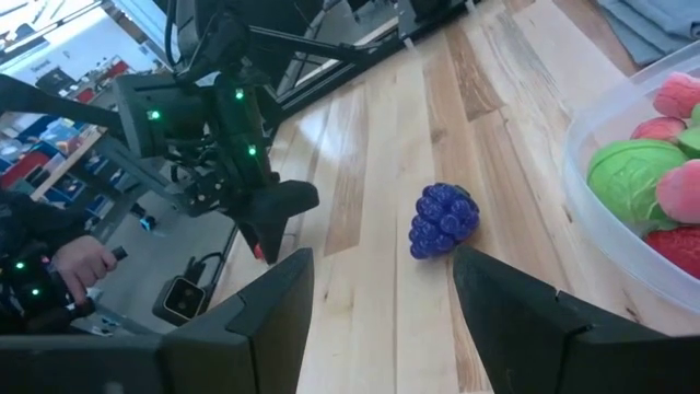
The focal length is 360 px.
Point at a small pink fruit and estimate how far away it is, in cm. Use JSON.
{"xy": [679, 184], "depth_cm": 16.5}
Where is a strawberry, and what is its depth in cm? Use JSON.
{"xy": [676, 242], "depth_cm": 17.0}
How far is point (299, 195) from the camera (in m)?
0.359
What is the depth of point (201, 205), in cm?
35.4
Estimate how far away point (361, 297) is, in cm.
31.3
